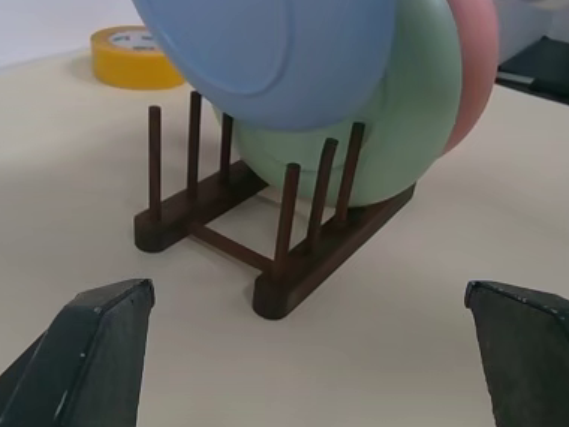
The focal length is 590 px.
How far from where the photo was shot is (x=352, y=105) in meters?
0.298

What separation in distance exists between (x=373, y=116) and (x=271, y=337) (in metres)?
0.136

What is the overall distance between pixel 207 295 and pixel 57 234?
11.1cm

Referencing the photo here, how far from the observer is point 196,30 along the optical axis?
0.303 m

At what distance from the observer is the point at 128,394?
82 millimetres

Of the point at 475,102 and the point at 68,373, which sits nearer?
the point at 68,373

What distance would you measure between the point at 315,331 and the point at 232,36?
15.9cm

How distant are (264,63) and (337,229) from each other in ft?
0.444

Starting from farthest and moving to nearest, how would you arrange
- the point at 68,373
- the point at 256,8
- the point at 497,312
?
the point at 256,8 → the point at 497,312 → the point at 68,373

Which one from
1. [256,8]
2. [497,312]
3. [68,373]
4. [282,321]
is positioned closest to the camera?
[68,373]

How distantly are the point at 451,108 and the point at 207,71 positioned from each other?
0.137m

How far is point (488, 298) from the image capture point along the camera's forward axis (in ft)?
0.324

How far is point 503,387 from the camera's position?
0.091 m

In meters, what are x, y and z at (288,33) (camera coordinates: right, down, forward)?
(0.001, -0.078, 0.261)

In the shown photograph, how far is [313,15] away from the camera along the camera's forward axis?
253 mm

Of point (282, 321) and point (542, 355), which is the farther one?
point (282, 321)

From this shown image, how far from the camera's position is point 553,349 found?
76 millimetres

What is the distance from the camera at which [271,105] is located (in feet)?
1.000

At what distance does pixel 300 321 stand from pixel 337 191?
0.301ft

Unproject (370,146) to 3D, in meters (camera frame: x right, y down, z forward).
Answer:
(0.050, -0.039, 0.351)

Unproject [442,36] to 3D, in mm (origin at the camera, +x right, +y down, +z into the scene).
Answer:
(82, -92, 315)

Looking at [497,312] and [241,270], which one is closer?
[497,312]

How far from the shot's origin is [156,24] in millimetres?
320
